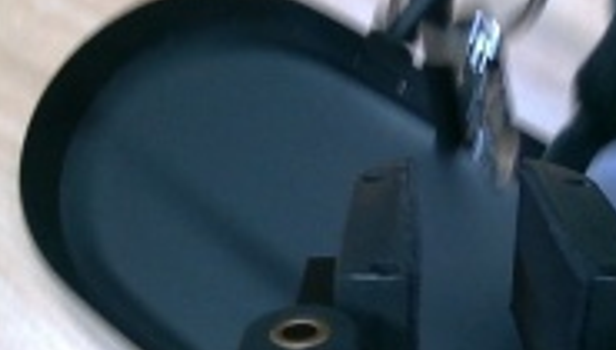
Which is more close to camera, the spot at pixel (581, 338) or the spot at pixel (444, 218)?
The spot at pixel (581, 338)
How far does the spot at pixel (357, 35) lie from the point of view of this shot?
Around 322 mm
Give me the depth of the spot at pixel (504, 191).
Around 291 mm
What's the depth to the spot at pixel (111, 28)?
Around 327 mm
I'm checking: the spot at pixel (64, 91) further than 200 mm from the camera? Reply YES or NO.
YES
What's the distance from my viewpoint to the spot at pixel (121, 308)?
Around 308 mm
